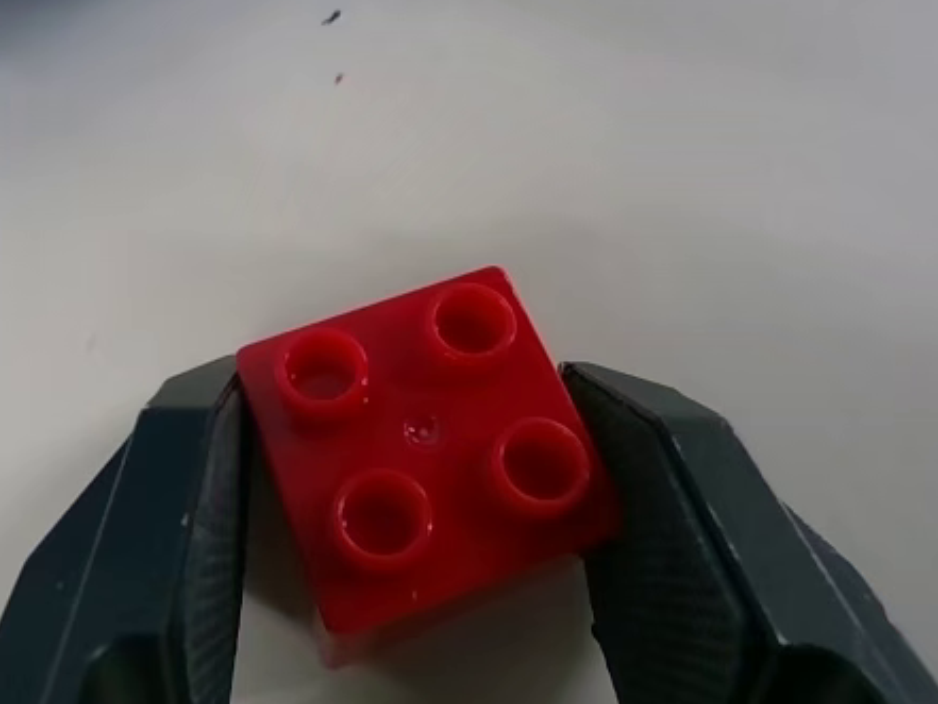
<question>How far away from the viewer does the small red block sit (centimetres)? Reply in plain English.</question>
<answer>It's roughly 8.6 centimeters from the lens.</answer>
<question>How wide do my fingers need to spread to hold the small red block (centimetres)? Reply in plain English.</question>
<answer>I'd estimate 3.3 centimeters.</answer>
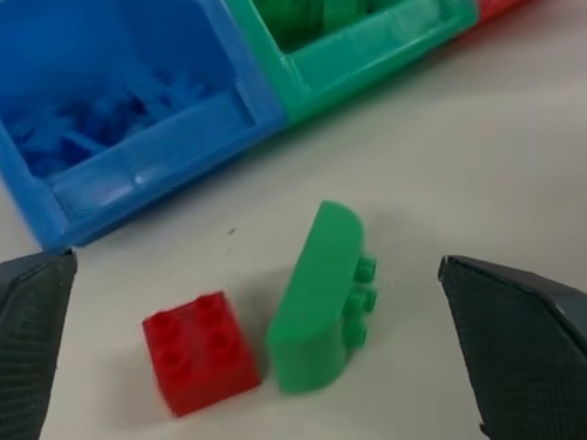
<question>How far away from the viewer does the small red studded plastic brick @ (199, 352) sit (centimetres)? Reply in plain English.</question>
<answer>It's roughly 18.3 centimeters from the lens.</answer>
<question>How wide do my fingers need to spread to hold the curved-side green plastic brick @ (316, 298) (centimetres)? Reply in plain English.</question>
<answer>I'd estimate 2.9 centimeters.</answer>
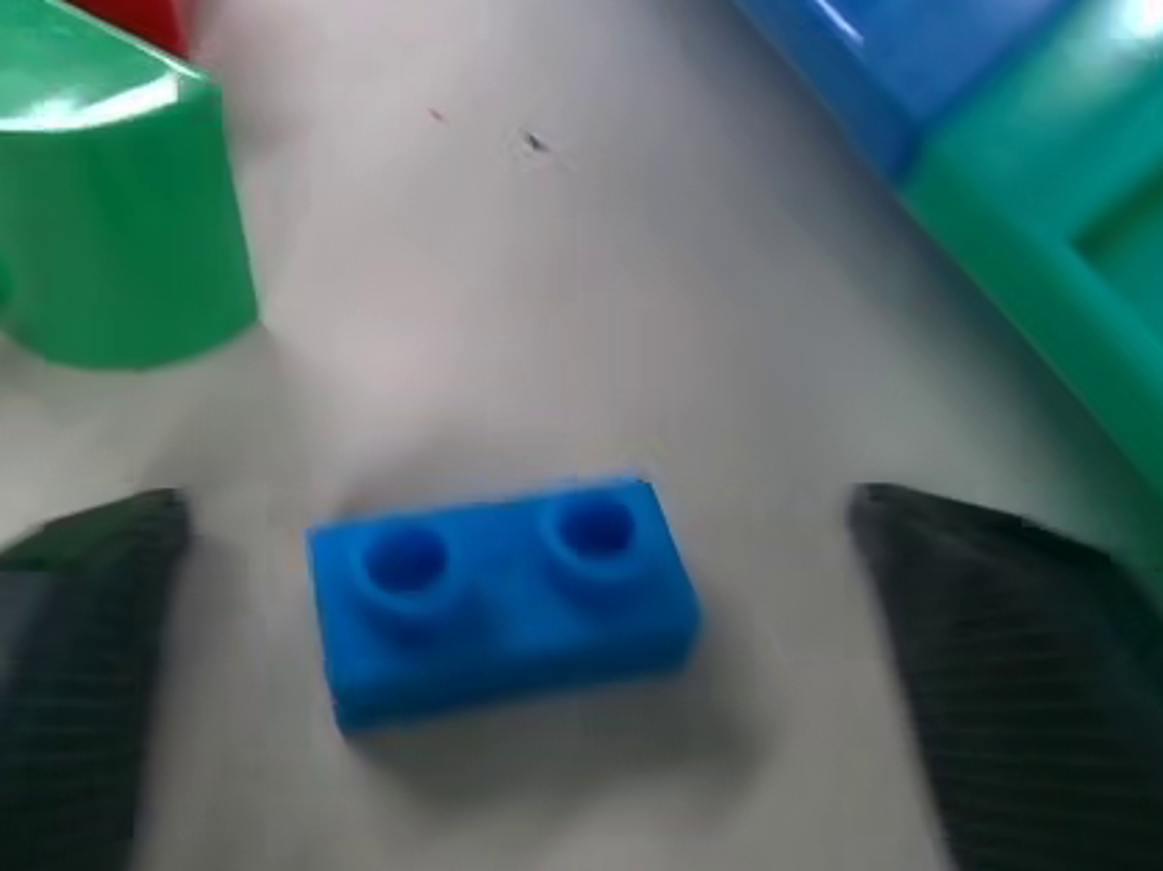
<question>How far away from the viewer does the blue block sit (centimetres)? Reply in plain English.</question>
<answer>It's roughly 9.1 centimeters from the lens.</answer>
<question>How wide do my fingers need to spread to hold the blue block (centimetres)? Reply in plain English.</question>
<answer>I'd estimate 1.7 centimeters.</answer>
